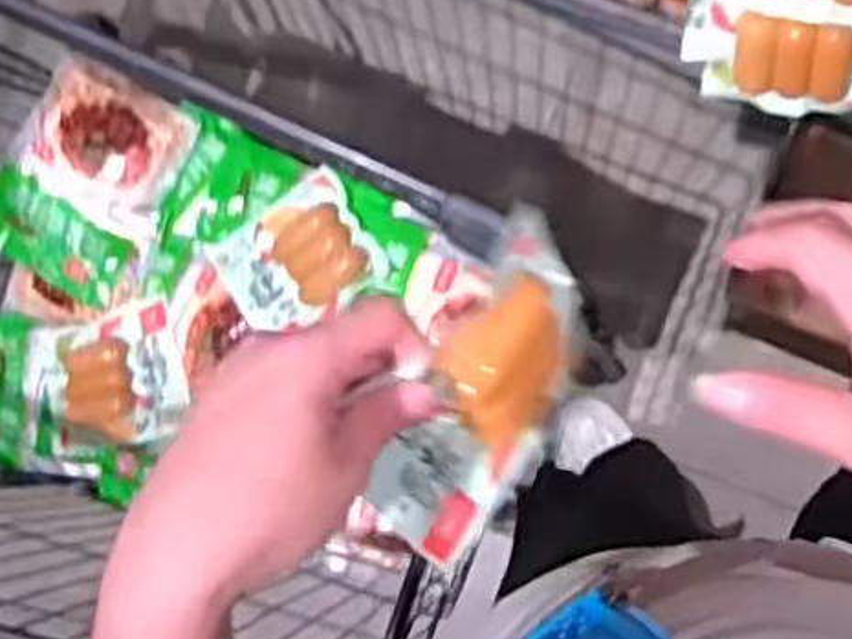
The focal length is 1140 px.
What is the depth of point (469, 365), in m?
0.536
